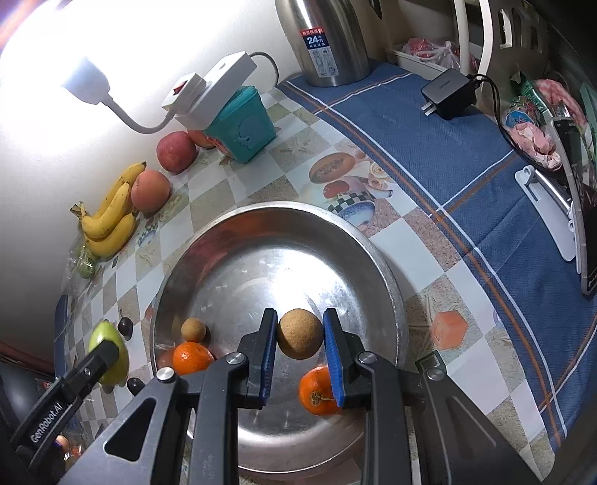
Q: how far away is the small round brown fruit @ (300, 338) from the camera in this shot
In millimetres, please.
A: 104 mm
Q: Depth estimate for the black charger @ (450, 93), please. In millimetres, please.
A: 174 mm
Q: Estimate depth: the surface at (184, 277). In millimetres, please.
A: 220 mm
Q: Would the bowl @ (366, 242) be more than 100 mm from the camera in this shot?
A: Yes
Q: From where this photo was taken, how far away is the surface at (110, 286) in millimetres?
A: 314 mm
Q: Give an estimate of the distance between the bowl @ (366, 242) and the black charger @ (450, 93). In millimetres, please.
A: 229 mm
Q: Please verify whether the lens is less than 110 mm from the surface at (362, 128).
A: No
